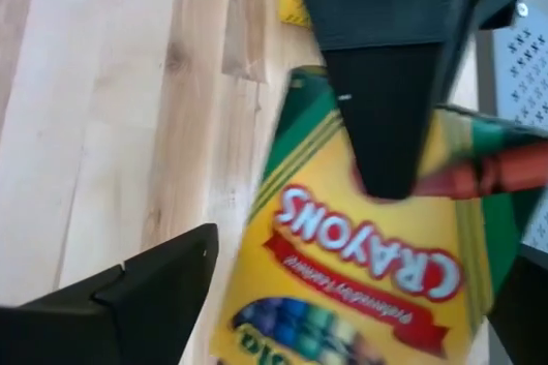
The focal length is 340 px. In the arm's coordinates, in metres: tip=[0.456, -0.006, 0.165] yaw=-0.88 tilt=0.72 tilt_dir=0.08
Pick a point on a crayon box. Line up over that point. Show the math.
Crayon box: pixel (366, 280)
Going straight down, the gripper lands at: (341, 237)
Offset right in the image ~ -0.009 m (as if seen from straight overhead; perspective puts the point's pixel right of the landing spot)
Offset up in the image ~ -0.011 m
Image right, in the arm's axes = (cos(yaw), sin(yaw)) = (cos(-0.88), sin(-0.88)) = (0.637, -0.771)
Image up, in the arm's axes = (-sin(yaw), cos(yaw)) = (0.771, 0.637)
Move = offset right * image right + offset up * image up = -0.009 * (0.637, -0.771) + (-0.011) * (0.771, 0.637) = (-0.014, 0.000) m
Goal = tip + move = (0.456, -0.006) + (-0.014, 0.000) = (0.442, -0.006) m
Length of the move = sqrt((-0.014)**2 + 0.000**2) = 0.014 m
Lined up before moving (within 0.02 m)? 0.014 < 0.02, so yes
